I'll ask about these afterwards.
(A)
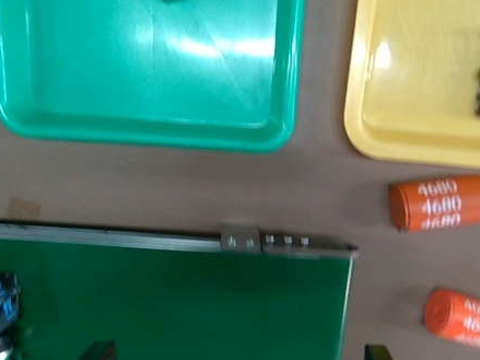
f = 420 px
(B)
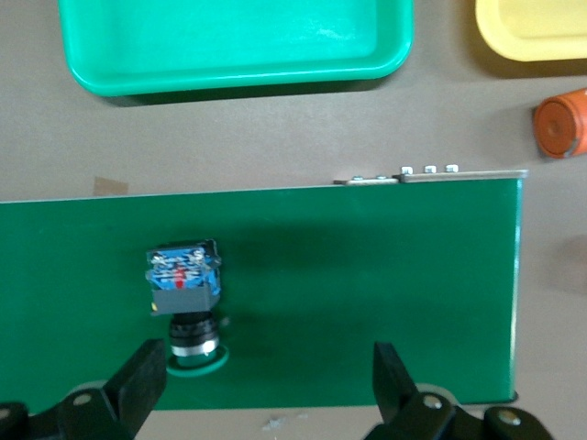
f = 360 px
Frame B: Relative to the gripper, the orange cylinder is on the right.
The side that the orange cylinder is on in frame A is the right.
